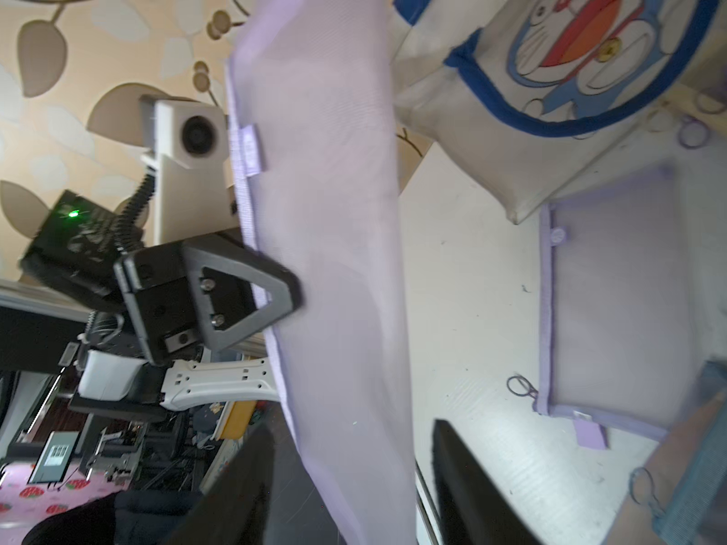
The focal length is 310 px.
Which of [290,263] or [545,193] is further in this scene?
[545,193]

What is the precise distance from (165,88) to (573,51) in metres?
0.57

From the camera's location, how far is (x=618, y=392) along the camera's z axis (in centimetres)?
29.2

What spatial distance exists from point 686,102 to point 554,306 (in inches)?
8.56

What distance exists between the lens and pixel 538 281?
378 millimetres

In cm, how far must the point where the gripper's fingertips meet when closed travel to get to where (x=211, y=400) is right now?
44.3

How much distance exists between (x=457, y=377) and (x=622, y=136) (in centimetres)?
32.3

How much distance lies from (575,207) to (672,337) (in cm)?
15.4

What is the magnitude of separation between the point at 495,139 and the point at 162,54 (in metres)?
0.52

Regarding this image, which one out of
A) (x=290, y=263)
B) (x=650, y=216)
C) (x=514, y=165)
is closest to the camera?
(x=290, y=263)

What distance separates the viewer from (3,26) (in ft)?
1.30

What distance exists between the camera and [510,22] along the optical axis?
0.24 m

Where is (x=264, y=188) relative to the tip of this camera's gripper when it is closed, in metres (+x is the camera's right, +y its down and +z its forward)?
(-0.036, -0.082, 0.029)

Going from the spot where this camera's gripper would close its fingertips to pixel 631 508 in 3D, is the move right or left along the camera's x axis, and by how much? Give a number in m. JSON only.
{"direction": "right", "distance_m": 0.221}

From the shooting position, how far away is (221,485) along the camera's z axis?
6.9 cm

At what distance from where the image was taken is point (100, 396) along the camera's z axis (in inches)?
11.87

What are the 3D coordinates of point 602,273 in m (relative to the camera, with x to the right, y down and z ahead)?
(0.243, 0.001, 0.329)

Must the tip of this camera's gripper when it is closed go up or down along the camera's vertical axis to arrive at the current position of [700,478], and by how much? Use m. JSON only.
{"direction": "down", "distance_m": 0.075}

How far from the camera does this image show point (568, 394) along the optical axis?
0.32 meters

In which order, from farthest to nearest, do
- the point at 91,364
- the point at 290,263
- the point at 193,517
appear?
the point at 91,364, the point at 290,263, the point at 193,517

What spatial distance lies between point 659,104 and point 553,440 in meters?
0.34

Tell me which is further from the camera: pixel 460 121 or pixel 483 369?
pixel 483 369

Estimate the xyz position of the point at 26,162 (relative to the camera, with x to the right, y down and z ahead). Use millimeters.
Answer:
(-581, -176, 487)

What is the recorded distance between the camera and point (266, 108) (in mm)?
112

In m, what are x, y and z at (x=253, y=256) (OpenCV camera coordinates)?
(-0.057, -0.008, 0.153)

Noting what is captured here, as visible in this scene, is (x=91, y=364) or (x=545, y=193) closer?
(x=91, y=364)

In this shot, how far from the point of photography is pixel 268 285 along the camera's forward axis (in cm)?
14.4
